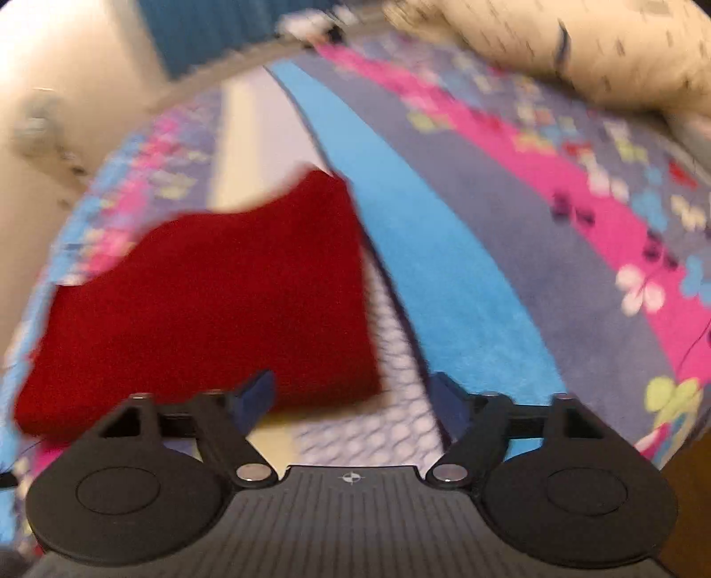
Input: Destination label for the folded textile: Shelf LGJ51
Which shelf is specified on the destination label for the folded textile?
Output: Shelf LGJ51.
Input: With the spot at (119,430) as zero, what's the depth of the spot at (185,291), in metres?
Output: 0.231 m, approximately.
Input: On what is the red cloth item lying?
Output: On the colourful striped fabric.
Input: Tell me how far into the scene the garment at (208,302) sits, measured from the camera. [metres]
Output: Roughly 0.283 m from the viewpoint.
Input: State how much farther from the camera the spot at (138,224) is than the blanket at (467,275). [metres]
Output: The spot at (138,224) is farther by 0.247 m.
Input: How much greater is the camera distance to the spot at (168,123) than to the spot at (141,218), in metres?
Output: The spot at (168,123) is farther by 0.514 m.
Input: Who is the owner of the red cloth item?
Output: The owner of the red cloth item cannot be determined from the photo.
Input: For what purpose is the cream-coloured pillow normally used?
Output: It is normally used to support the head while a person rests or sleeps.
